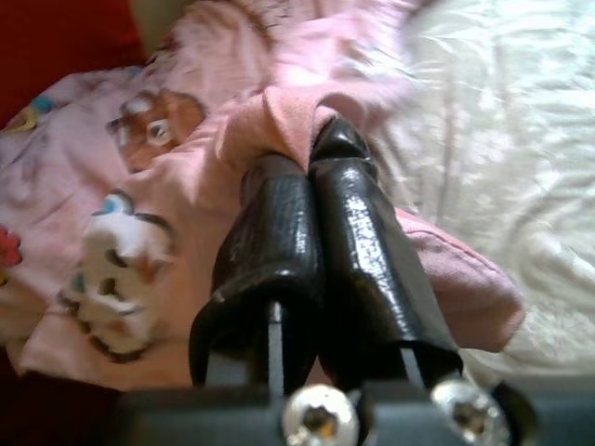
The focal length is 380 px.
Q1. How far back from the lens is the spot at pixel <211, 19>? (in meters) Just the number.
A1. 0.82

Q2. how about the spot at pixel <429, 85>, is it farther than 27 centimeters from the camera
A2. Yes.

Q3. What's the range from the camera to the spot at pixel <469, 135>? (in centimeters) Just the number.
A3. 52

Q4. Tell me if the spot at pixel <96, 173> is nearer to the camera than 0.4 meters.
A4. No.

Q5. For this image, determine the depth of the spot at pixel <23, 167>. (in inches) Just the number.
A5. 21

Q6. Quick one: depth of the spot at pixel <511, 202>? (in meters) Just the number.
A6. 0.45

